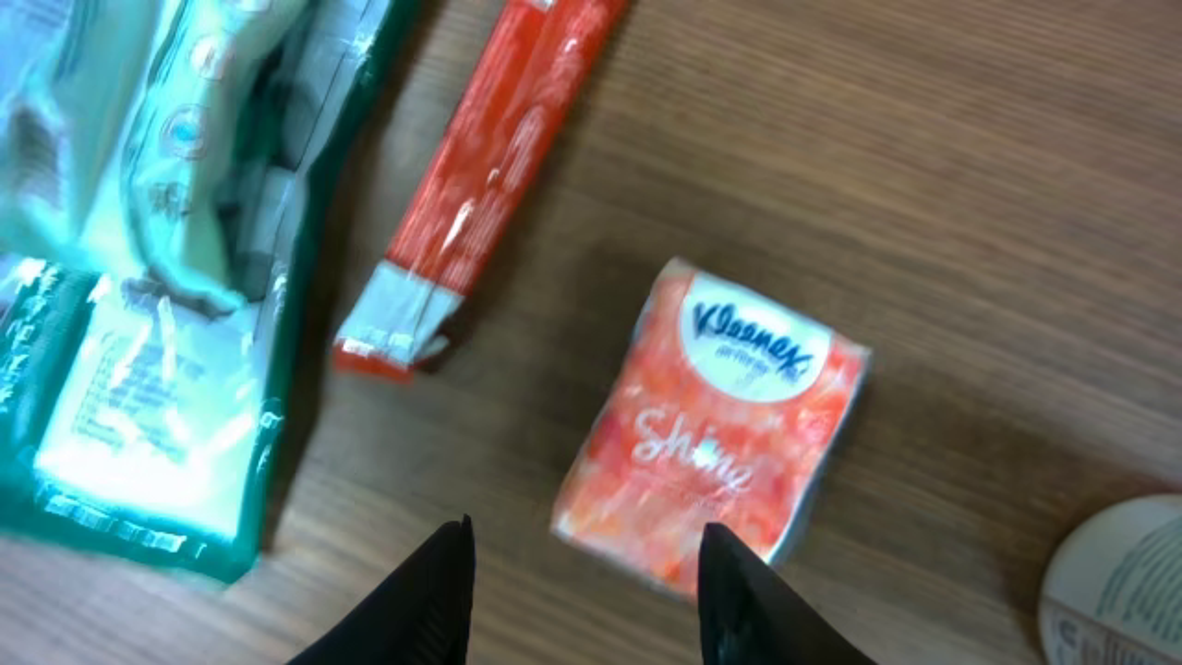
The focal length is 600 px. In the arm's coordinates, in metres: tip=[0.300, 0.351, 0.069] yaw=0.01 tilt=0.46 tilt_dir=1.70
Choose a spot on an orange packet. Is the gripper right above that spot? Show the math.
Orange packet: pixel (547, 37)
Going straight down, the gripper lands at: (596, 488)
Error right in the image: about -0.015 m
Error up in the image: about 0.117 m
Image right, in the arm's axes = (cos(yaw), sin(yaw)) = (cos(0.01), sin(0.01)) = (1.000, 0.010)
Image up, in the arm's axes = (-sin(yaw), cos(yaw)) = (-0.010, 1.000)
Move = error right * image right + error up * image up = -0.015 * (1.000, 0.010) + 0.117 * (-0.010, 1.000) = (-0.016, 0.117) m
New position = tip + move = (0.300, 0.351) + (-0.016, 0.117) = (0.284, 0.468) m
Length of the move = sqrt((-0.016)^2 + 0.117^2) = 0.118 m
Lined up (within 0.02 m)? 0.118 >= 0.02, so no
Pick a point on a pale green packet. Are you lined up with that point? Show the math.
Pale green packet: pixel (144, 385)
Going straight down, the gripper lands at: (596, 488)
Error right in the image: about -0.131 m
Error up in the image: about 0.020 m
Image right, in the arm's axes = (cos(yaw), sin(yaw)) = (cos(0.01), sin(0.01)) = (1.000, 0.010)
Image up, in the arm's axes = (-sin(yaw), cos(yaw)) = (-0.010, 1.000)
Move = error right * image right + error up * image up = -0.131 * (1.000, 0.010) + 0.020 * (-0.010, 1.000) = (-0.131, 0.019) m
New position = tip + move = (0.300, 0.351) + (-0.131, 0.019) = (0.169, 0.370) m
Length of the move = sqrt((-0.131)^2 + 0.019^2) = 0.132 m
Lined up (within 0.02 m)? 0.132 >= 0.02, so no
